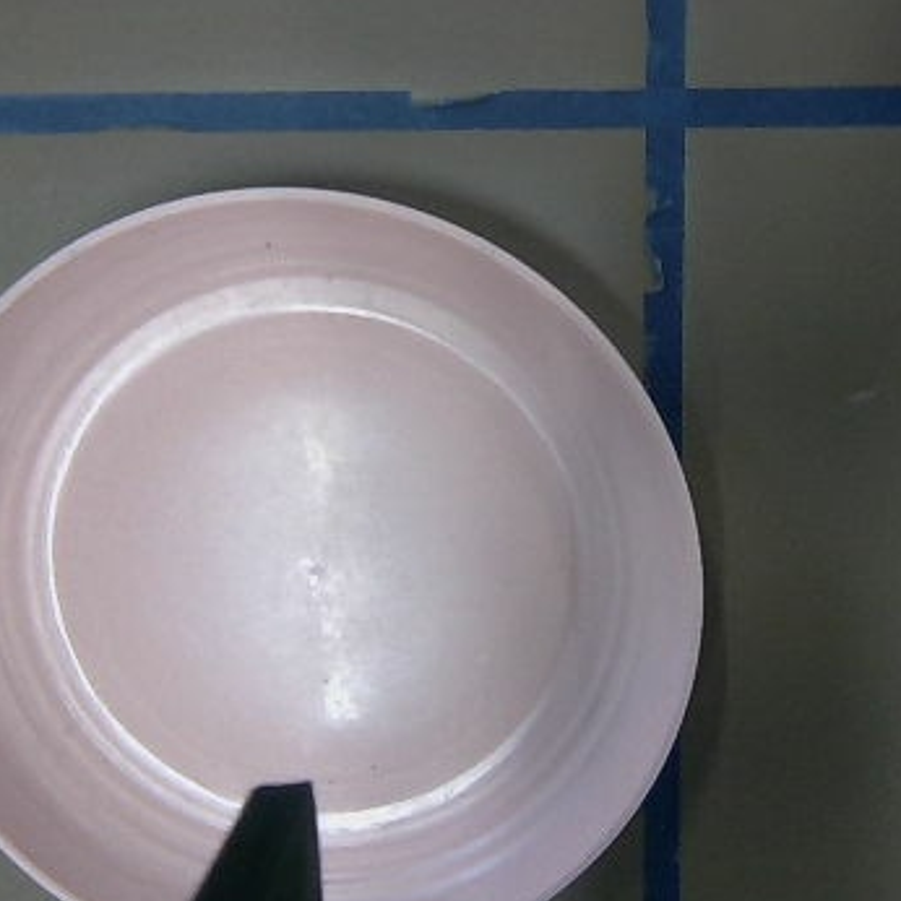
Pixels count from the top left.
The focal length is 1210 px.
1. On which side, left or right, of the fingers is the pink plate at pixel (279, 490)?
Left.
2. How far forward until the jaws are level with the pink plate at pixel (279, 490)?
6.4 in.
